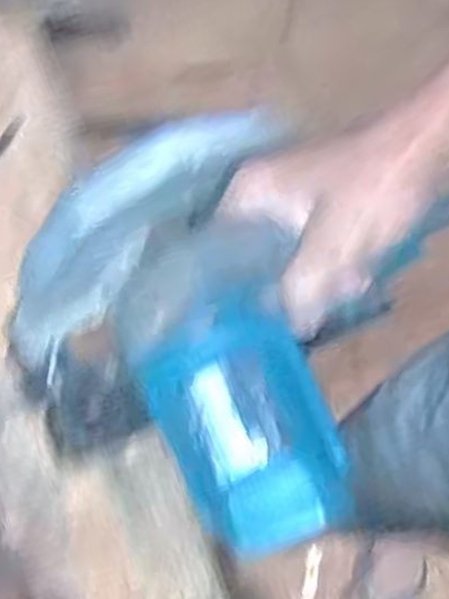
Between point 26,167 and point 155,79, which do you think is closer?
point 26,167

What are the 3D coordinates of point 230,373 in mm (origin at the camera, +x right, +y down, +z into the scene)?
(3, 41, 424)

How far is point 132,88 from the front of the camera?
156.7 centimetres

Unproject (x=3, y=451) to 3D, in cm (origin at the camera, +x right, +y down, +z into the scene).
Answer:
(-18.9, 13.0, 65.1)

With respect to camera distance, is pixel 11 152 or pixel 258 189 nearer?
pixel 258 189

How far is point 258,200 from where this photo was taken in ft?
1.273

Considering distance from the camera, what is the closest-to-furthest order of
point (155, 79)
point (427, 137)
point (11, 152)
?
point (427, 137)
point (11, 152)
point (155, 79)

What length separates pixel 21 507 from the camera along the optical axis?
2.089ft

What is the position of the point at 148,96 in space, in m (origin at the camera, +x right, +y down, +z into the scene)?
(-0.155, -0.408, 1.585)

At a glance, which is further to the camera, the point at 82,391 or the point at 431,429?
the point at 431,429

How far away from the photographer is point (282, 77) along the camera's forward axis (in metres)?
1.851

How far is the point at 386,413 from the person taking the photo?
65.4cm

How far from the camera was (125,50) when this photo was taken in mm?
1576

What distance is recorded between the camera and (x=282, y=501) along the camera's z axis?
0.408 meters

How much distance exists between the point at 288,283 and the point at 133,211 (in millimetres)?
110

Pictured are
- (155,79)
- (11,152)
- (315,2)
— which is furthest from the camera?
(315,2)

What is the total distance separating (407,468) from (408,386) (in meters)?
0.070

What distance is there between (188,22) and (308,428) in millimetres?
1430

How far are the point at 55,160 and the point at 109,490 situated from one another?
1.052 ft

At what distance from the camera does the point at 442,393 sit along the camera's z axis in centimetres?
61.9

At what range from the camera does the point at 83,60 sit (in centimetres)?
152.6

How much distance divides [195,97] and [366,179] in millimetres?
1363

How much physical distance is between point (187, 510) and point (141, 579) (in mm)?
69
